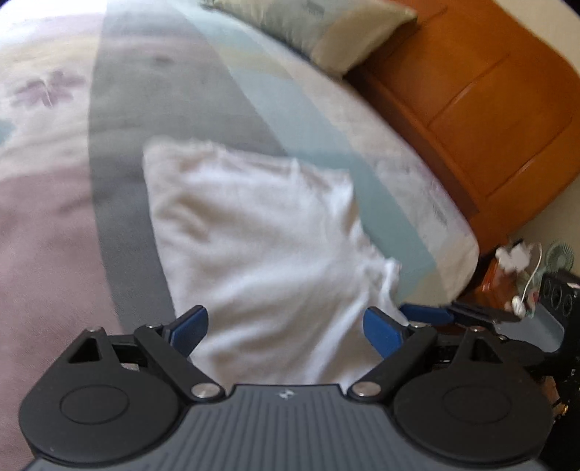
the surface at (346, 217) camera range - 28 cm
the surface at (509, 294) camera range - 49 cm
the surface at (251, 138) camera range - 33 cm
the surface at (273, 286) camera range - 20 cm
the surface at (321, 177) camera range - 31 cm
